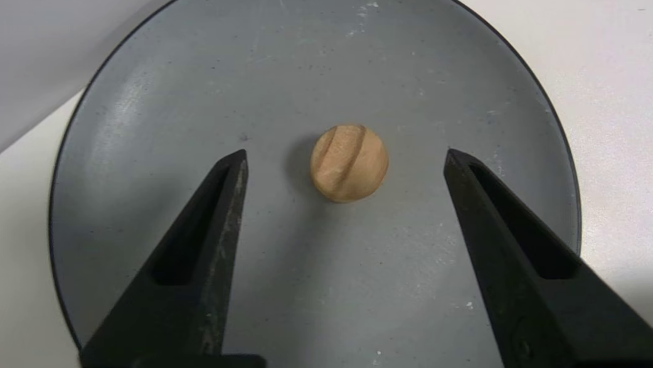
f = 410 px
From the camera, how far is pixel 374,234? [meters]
0.195m

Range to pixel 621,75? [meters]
0.217m

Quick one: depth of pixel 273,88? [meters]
0.204m

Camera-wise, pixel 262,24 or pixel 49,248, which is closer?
pixel 49,248

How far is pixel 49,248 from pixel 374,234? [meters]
0.147m

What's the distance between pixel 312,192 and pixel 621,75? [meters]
0.176m

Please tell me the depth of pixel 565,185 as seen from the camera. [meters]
0.189m

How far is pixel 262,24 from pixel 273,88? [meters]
0.035m

